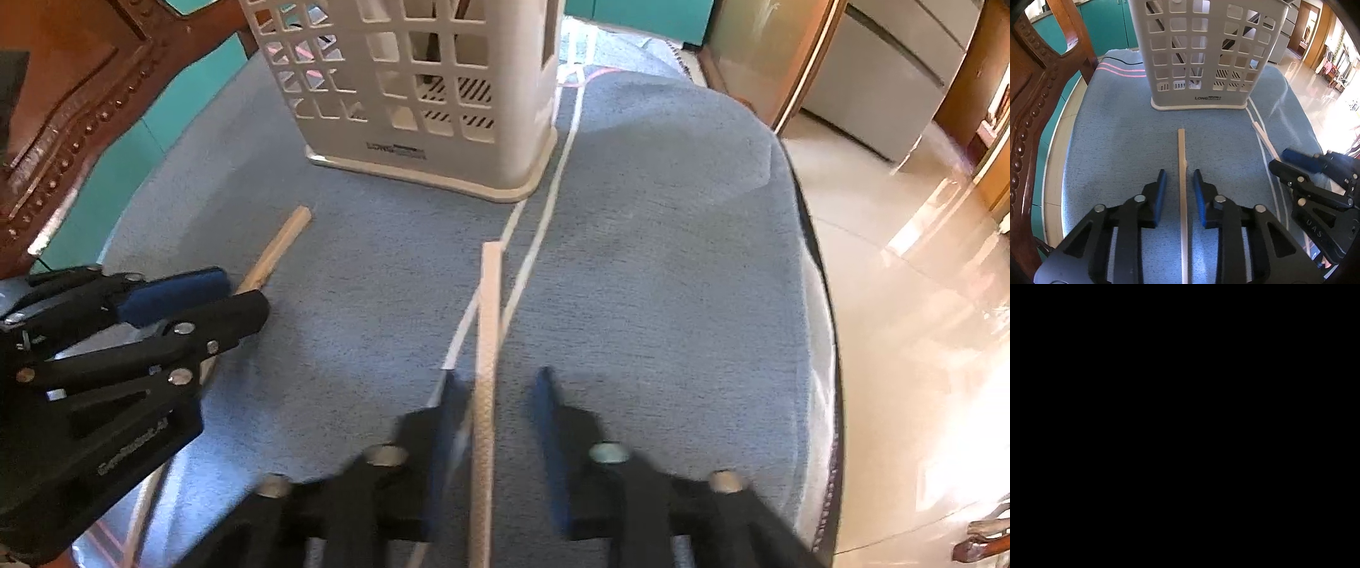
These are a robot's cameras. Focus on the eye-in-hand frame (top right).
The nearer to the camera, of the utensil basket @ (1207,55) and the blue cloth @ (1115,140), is the utensil basket.
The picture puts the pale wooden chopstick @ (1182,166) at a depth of 5.1in.
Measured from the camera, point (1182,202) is 4.4in away.
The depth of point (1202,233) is 3.9in.
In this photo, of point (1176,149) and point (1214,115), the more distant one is point (1214,115).
